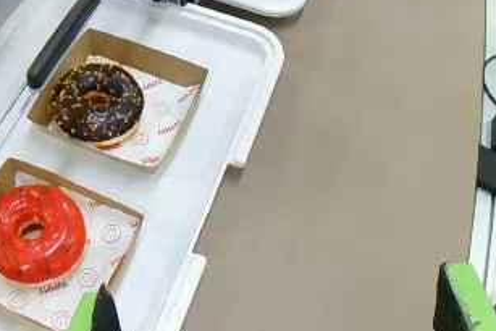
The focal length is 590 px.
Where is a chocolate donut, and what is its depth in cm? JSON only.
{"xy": [99, 100], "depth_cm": 57.0}
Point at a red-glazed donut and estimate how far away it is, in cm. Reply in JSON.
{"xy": [26, 210], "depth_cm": 48.7}
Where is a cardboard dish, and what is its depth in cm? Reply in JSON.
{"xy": [170, 81], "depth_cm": 61.5}
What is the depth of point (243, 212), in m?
0.553
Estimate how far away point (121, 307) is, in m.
0.475
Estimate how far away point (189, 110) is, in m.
0.584
